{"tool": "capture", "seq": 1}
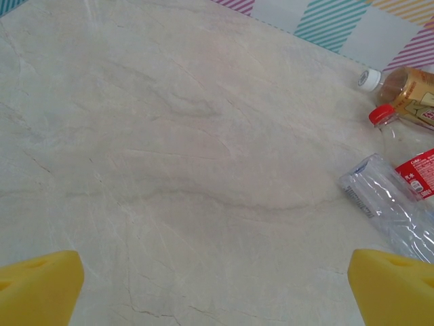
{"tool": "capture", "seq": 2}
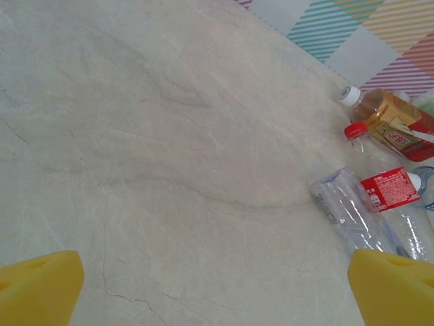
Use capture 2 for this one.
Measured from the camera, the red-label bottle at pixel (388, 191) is 34 cm away.
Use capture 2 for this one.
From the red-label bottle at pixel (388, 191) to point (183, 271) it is 27 cm.
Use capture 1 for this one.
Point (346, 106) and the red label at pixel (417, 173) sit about 14 cm from each other.
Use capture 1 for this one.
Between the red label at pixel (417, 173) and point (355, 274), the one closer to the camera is point (355, 274).
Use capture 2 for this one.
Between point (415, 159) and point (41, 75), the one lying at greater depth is point (415, 159).
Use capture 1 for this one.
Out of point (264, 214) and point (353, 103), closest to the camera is point (264, 214).
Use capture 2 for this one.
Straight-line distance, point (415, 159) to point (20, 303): 54 cm.
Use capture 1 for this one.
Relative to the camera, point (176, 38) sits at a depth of 40 cm.
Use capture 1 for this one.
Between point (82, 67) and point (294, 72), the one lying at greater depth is point (294, 72).
